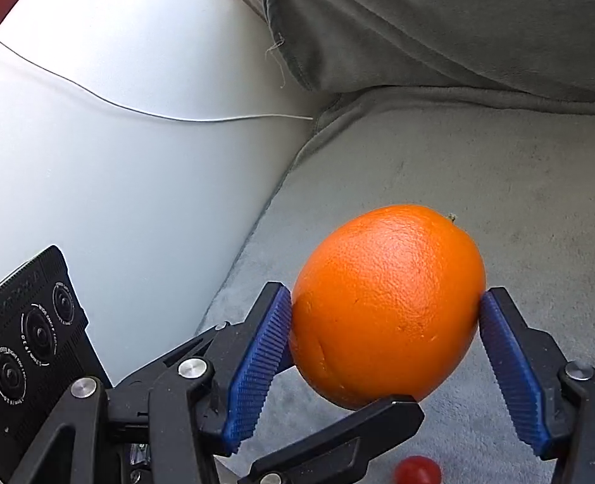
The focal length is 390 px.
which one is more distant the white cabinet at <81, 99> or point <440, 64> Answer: the white cabinet at <81, 99>
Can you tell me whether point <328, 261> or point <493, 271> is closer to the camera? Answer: point <328, 261>
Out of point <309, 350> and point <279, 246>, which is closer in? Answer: point <309, 350>
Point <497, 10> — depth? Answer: 0.176 m
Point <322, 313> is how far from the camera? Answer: 0.112 m
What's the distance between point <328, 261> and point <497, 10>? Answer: 0.183 m
